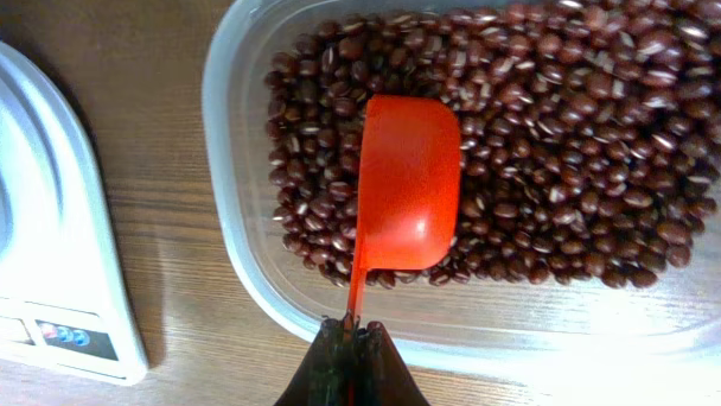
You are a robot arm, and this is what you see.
The orange scoop located at (x=409, y=188) and the beans located at (x=576, y=128) are 5.8 centimetres apart.
The image puts point (x=442, y=56) at a depth of 12.5 centimetres.
The Euclidean distance from point (x=542, y=229) to point (x=233, y=338) measures 19.3 centimetres.
The beans located at (x=576, y=128) are at a depth of 12.1 centimetres.
